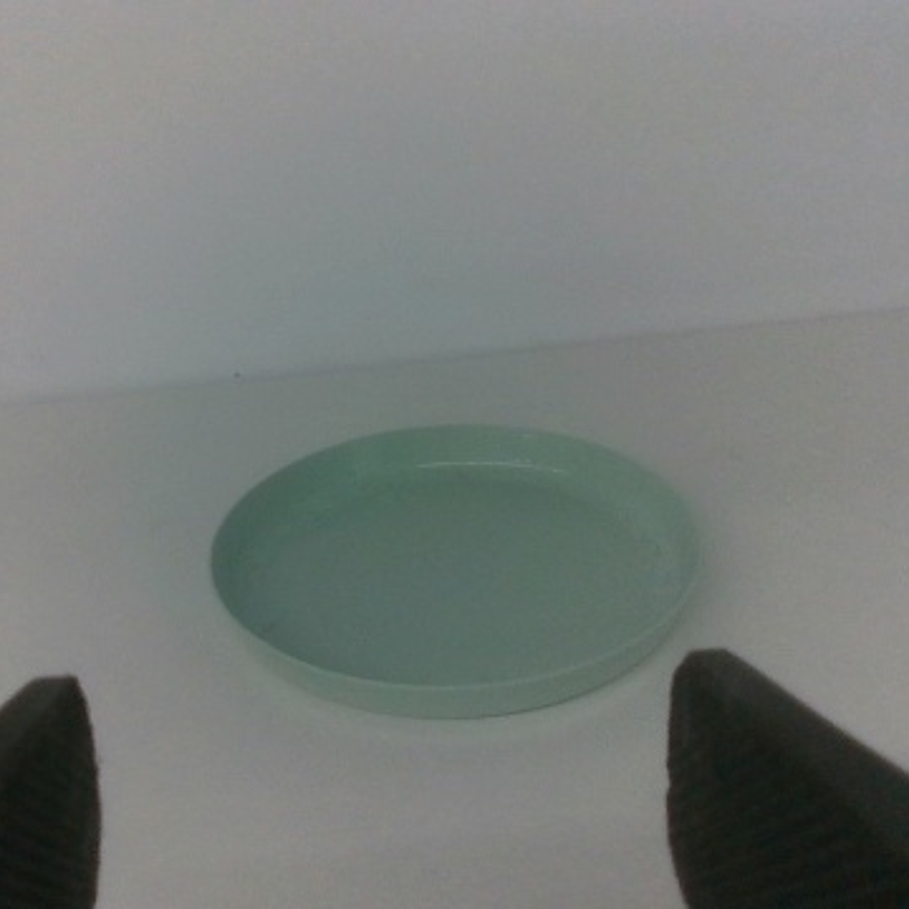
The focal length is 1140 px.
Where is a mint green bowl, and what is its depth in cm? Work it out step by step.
Pixel: (455, 564)
Edge pixels: (213, 571), (693, 571)
Span in the image = 693 − 213 = 480 px
True span ≈ 18.5 cm
Distance from the camera = focal length × true span / span in the image = 1140 × 18.5 / 480 = 43.9 cm
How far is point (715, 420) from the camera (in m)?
0.566
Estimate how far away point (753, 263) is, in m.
0.649
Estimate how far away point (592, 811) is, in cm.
33.8
